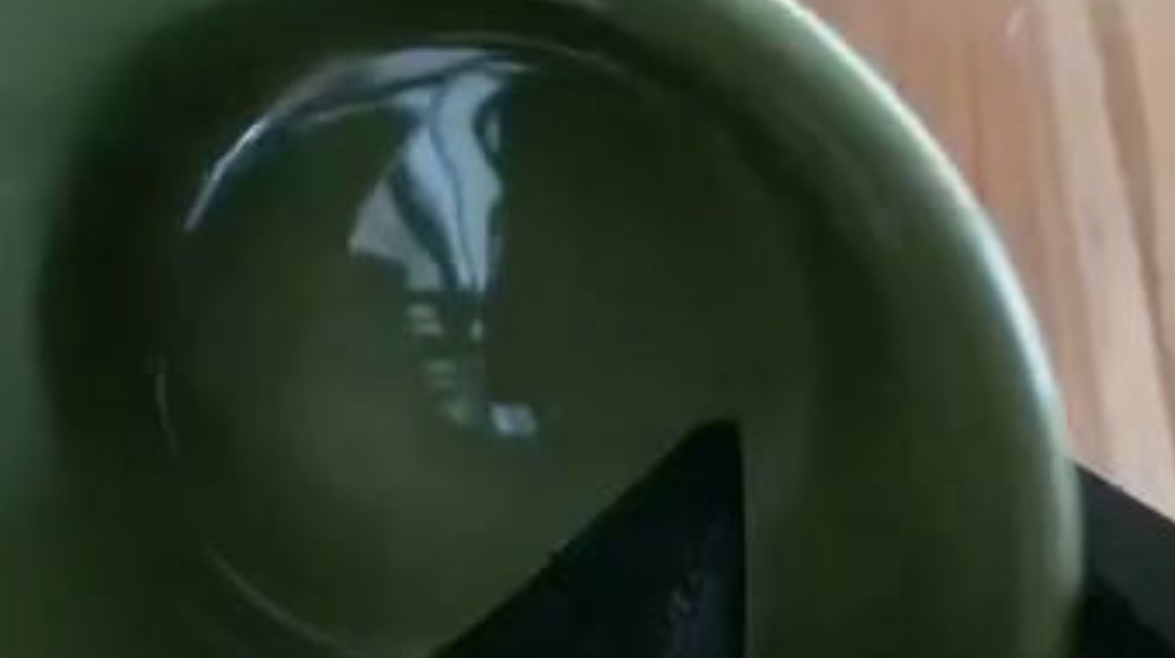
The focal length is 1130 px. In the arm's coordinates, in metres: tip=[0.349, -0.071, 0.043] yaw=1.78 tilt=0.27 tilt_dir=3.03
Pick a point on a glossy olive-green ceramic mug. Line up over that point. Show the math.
Glossy olive-green ceramic mug: pixel (320, 313)
Going straight down, the gripper lands at: (796, 374)
Offset right in the picture ≈ -0.061 m
Offset up in the picture ≈ 0.012 m
Picture right, in the arm's axes = (cos(yaw), sin(yaw)) = (cos(1.78), sin(1.78)) = (-0.208, 0.978)
Picture up, in the arm's axes = (-sin(yaw), cos(yaw)) = (-0.978, -0.208)
Move = offset right × picture right + offset up × picture up = -0.061 × (-0.208, 0.978) + 0.012 × (-0.978, -0.208) = (0.001, -0.062) m
Goal = tip + move = (0.349, -0.071) + (0.001, -0.062) = (0.350, -0.133) m
Length of the move = √(0.001² + (-0.062)²) = 0.062 m
Lined up before the move (within 0.02 m)? 0.062 ≥ 0.02, so no
